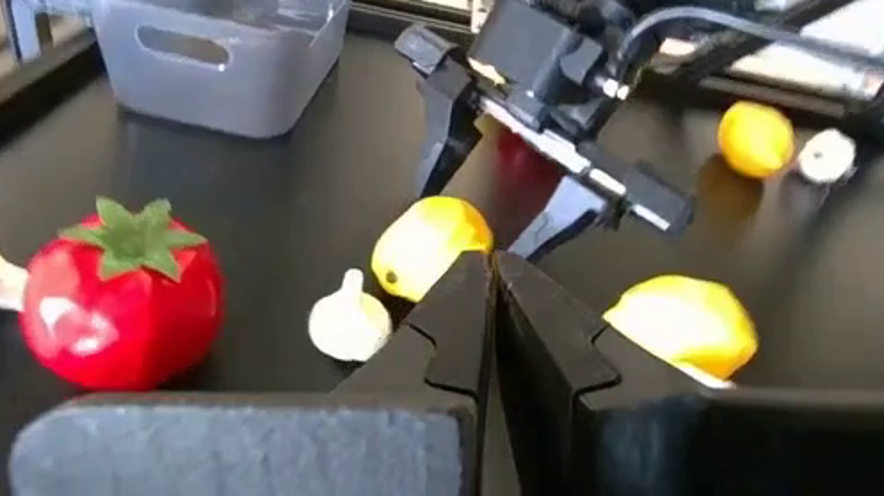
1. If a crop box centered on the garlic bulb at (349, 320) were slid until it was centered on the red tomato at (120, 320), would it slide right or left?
Left.
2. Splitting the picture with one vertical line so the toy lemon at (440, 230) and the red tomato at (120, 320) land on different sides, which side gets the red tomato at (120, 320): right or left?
Left.
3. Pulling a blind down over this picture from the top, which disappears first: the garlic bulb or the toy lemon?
The toy lemon.
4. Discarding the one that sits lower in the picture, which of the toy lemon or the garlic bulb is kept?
The toy lemon.
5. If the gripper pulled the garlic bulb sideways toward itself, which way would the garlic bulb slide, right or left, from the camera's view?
Right.
